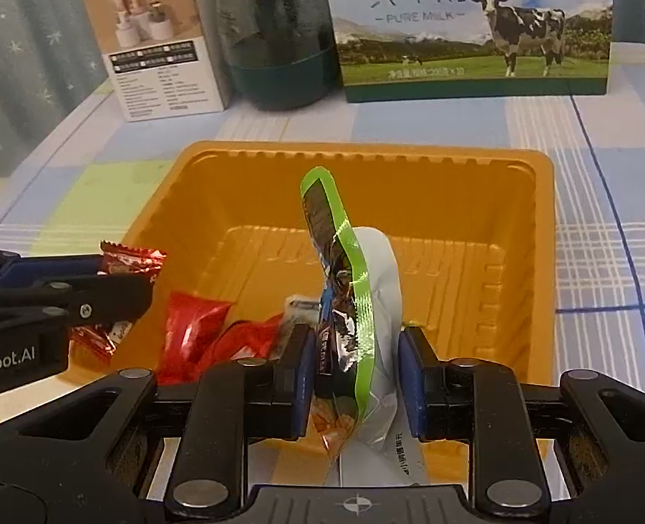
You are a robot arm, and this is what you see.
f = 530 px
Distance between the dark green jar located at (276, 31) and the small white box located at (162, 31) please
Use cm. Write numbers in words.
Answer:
fourteen centimetres
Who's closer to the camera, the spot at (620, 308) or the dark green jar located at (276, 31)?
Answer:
the spot at (620, 308)
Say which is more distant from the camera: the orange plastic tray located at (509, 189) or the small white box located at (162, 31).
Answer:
the small white box
